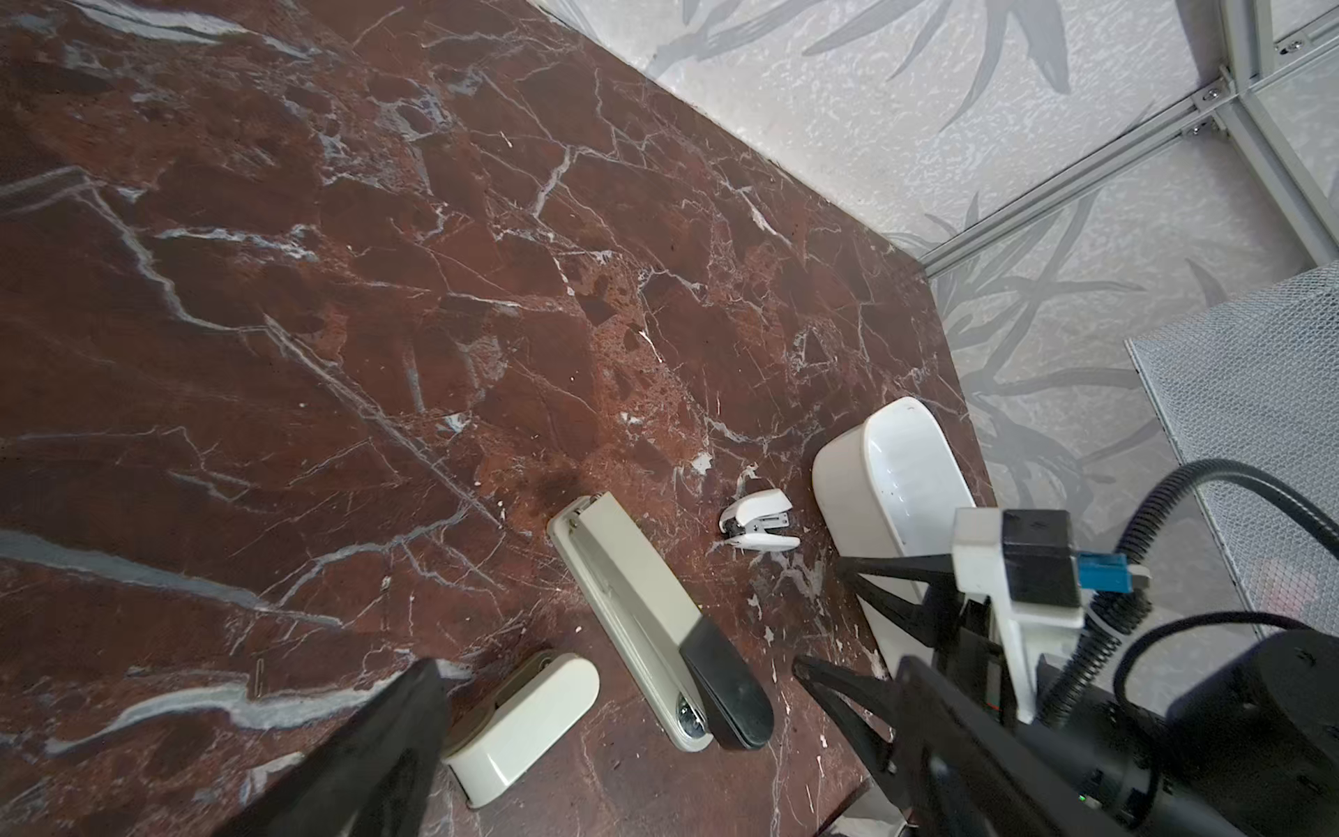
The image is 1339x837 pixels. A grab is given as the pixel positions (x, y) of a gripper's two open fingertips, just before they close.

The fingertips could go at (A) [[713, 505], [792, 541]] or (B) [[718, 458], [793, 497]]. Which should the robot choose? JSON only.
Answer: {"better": "A", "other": "slips"}

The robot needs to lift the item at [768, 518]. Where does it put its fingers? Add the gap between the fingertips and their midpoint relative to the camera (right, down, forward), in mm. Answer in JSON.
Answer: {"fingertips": [[747, 480], [759, 566]], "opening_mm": 61, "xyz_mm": [65, 75, 355]}

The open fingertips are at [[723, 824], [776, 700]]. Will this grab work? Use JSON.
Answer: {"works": false, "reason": "misses"}

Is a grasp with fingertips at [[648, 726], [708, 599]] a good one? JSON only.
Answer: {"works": true}

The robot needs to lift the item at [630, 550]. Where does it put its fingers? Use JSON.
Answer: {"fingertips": [[612, 666], [699, 588]]}

